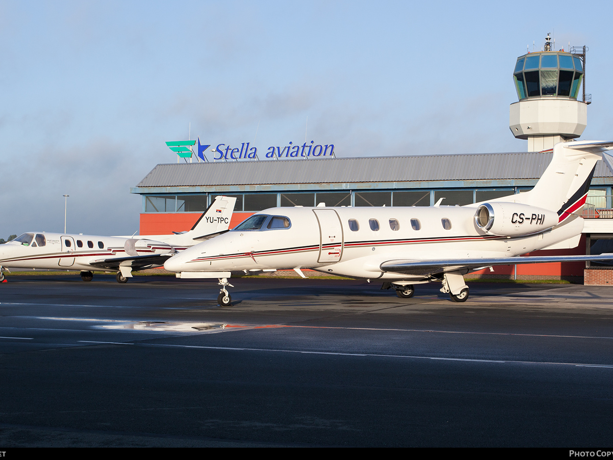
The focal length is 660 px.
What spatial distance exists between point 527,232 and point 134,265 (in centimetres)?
1999

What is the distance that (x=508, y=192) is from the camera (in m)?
38.3

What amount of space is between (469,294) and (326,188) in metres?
19.0

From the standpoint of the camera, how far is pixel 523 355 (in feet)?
32.6

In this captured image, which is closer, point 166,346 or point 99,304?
point 166,346

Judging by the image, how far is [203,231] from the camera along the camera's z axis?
36644mm

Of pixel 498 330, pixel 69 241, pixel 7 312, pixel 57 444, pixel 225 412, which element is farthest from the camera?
pixel 69 241

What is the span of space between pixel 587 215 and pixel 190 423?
32638 millimetres

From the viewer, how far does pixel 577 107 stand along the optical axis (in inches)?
1817

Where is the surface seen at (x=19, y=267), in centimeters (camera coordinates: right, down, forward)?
(-1391, 180, 3274)

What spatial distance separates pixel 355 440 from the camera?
5.42 metres

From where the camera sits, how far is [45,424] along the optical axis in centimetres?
593

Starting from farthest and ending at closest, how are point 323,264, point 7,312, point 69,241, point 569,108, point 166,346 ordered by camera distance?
point 569,108 > point 69,241 > point 323,264 > point 7,312 > point 166,346

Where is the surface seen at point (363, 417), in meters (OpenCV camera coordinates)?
(0.54, 1.76, 6.20)

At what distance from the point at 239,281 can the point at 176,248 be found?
389 cm

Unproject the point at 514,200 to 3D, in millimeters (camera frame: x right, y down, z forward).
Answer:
(7571, -1078, 23737)

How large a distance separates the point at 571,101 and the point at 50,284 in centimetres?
3602

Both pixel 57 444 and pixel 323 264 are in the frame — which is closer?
pixel 57 444

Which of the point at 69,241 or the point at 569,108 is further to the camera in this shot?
the point at 569,108

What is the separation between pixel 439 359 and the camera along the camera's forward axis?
9670mm

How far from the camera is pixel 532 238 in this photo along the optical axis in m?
23.1

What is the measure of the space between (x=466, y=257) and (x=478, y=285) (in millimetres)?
10892

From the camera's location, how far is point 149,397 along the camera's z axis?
710 centimetres
